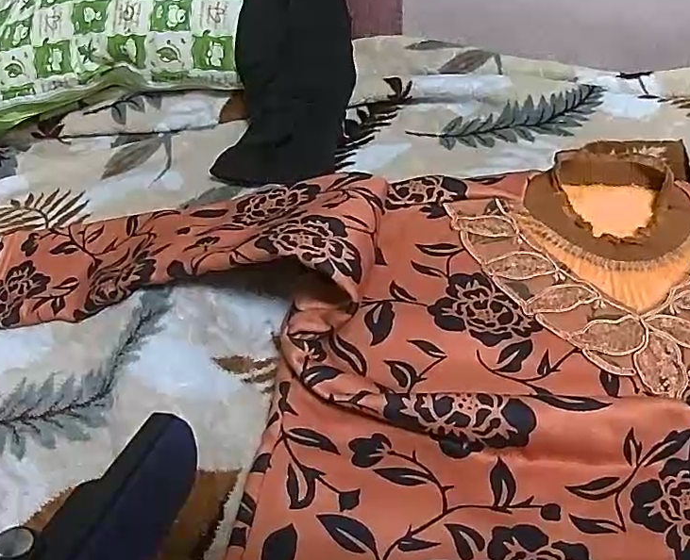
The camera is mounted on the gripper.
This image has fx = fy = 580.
1. Check whether the point at (349,337) lies at a greater depth than the point at (42,218). Reply YES or NO.
NO
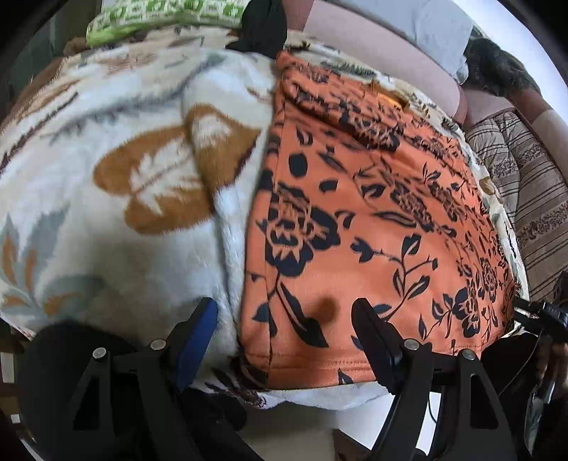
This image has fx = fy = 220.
2. Check whether the point at (274,154) lies at a greater depth than the point at (254,210). Reply YES or NO.
YES
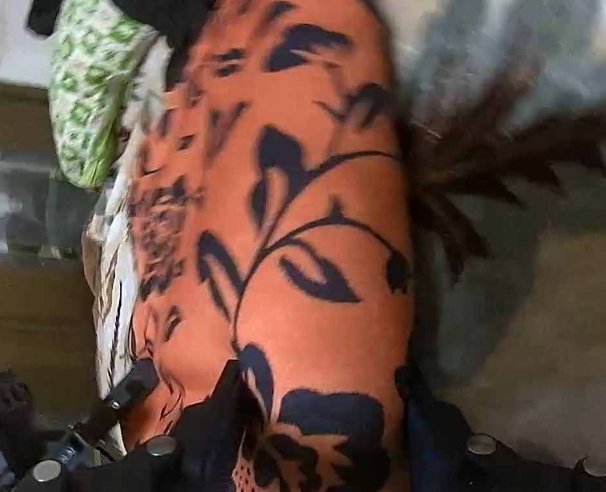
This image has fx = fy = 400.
3. Check whether the point at (586,194) lies at a greater depth than the point at (62,37). Reply YES or NO.
NO
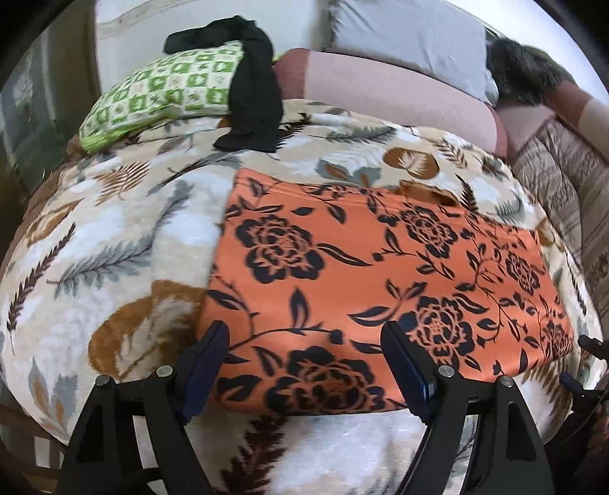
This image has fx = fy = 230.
4. Check whether the point at (397,368) lies at a greater depth than the point at (141,135). Reply YES or NO.
NO
